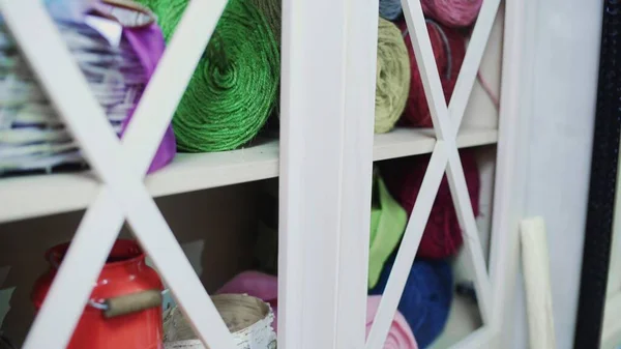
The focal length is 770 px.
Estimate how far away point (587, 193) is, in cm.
162.9
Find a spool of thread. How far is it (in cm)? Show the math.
Location: (390, 77)
Edge pixels: (388, 131), (392, 23)
Apparent size = sqrt((392 - 388)**2 + (131 - 23)**2) = 108 px
Real size ~ 19.7 cm
Distance from the camera = focal length * real size / apparent size = 770 * 19.7 / 108 = 140.5 cm
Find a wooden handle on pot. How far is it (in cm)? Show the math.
Location: (132, 302)
Edge pixels: (104, 311), (160, 296)
Apparent size = sqrt((160 - 104)**2 + (311 - 296)**2) = 58 px
Real size ~ 7.9 cm
Distance from the camera = focal length * real size / apparent size = 770 * 7.9 / 58 = 104.9 cm
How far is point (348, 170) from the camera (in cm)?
118.1
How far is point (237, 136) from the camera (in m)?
1.181
